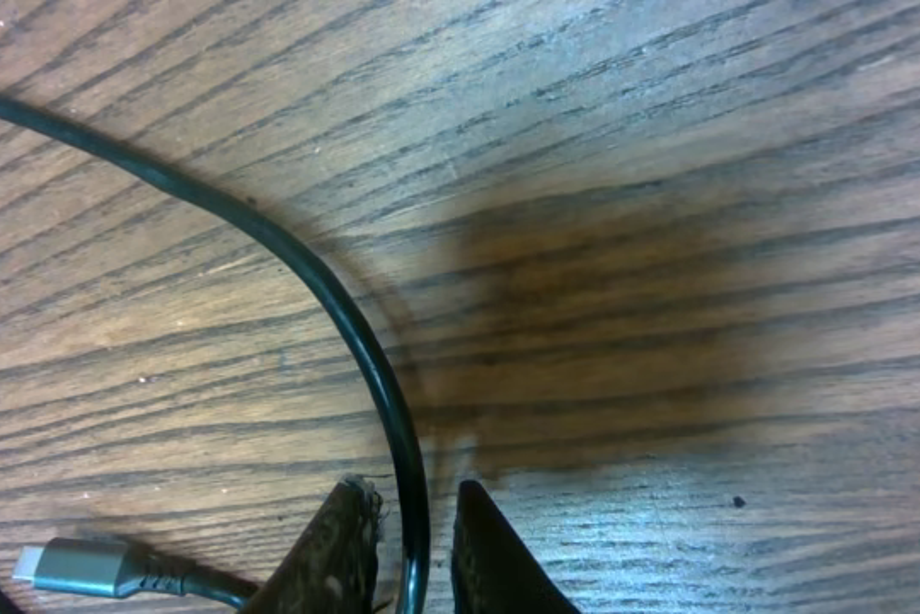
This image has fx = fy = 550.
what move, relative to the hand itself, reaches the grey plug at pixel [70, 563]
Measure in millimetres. 86mm left, then 42mm down, then 23mm forward
